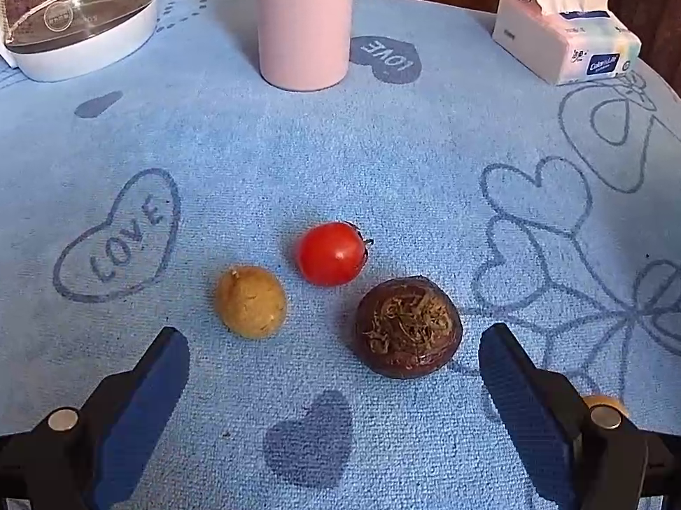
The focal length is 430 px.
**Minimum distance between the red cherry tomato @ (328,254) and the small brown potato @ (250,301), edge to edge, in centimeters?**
1.4

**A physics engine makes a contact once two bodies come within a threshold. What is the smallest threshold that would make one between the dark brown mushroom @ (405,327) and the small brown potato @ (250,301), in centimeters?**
2.6

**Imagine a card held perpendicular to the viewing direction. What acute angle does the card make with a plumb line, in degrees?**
54

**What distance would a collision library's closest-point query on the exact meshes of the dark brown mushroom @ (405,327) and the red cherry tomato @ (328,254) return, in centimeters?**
1.5

